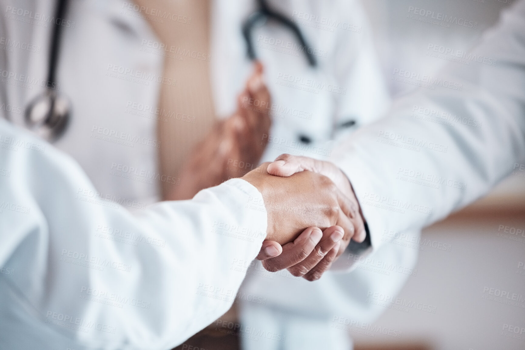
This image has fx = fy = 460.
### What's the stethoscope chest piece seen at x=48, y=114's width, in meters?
0.051 m

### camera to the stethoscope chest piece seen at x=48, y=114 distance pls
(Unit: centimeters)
53.6 cm

